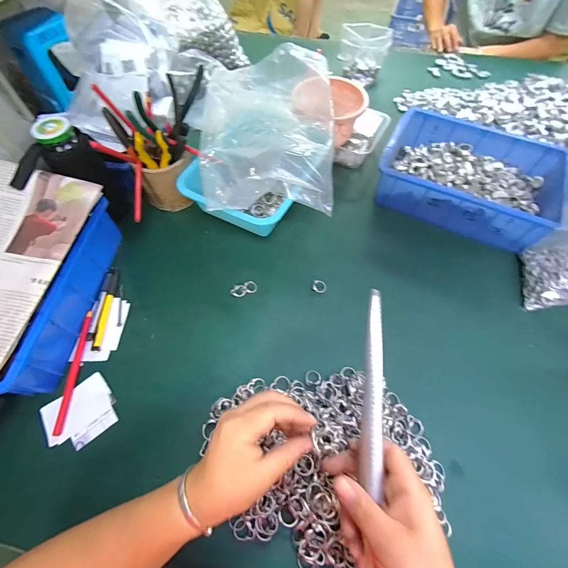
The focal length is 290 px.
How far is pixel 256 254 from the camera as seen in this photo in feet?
1.636

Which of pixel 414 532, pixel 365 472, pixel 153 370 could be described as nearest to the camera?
pixel 414 532

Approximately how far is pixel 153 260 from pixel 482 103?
0.791 metres

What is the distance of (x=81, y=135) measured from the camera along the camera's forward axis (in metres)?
0.415

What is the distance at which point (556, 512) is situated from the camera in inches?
12.79

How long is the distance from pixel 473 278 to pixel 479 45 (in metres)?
0.849

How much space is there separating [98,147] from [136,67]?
0.215 metres

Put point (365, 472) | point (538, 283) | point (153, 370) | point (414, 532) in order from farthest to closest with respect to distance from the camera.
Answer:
point (538, 283), point (153, 370), point (365, 472), point (414, 532)

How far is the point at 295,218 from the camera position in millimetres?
531

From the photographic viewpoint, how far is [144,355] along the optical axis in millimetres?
414

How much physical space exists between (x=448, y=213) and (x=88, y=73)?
0.662 m

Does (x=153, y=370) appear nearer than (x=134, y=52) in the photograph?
Yes

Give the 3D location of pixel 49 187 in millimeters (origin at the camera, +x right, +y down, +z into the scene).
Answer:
(-315, -130, 389)

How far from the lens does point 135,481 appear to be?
339 millimetres

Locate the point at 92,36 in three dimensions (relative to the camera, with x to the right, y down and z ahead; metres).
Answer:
(-0.325, -0.419, 0.489)

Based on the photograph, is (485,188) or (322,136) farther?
(485,188)

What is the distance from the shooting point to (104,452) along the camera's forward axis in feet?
1.168

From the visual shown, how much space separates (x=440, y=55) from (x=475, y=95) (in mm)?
196

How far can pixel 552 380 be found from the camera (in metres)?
0.381

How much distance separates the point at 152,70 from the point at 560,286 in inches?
29.14

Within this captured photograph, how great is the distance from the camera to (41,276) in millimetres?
351

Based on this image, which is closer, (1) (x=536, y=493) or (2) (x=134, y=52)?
(1) (x=536, y=493)

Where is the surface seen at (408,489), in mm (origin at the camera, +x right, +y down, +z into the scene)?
(101, 167, 235)
